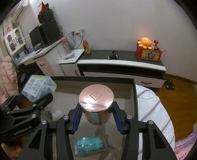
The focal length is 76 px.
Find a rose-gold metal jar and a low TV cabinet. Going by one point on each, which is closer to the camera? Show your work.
Rose-gold metal jar: pixel (96, 105), depth ≈ 8.8 cm
Low TV cabinet: pixel (123, 61), depth ≈ 82.1 cm
Compare the depths: 8.8 < 82.1
Answer: rose-gold metal jar
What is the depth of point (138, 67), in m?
0.749
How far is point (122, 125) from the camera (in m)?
0.067
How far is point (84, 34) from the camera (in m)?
0.952
